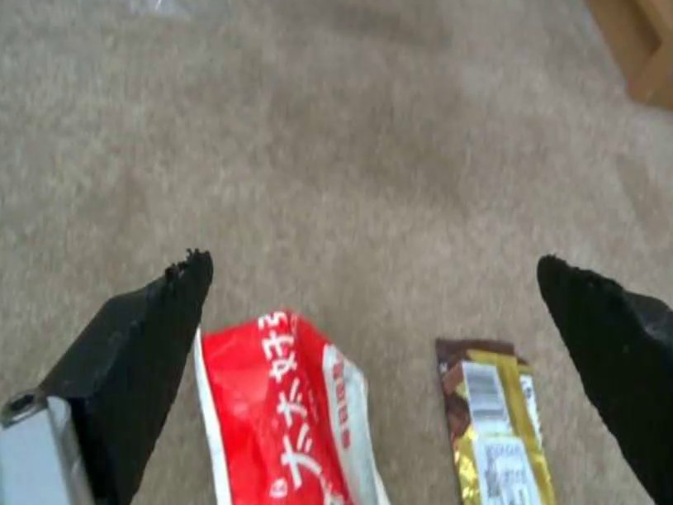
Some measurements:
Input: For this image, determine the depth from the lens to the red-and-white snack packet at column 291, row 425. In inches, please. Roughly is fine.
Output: 9 inches
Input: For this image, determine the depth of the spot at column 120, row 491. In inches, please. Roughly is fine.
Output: 3 inches
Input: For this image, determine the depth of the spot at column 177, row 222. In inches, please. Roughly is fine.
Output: 11 inches
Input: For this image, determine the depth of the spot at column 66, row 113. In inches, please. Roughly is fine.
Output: 12 inches
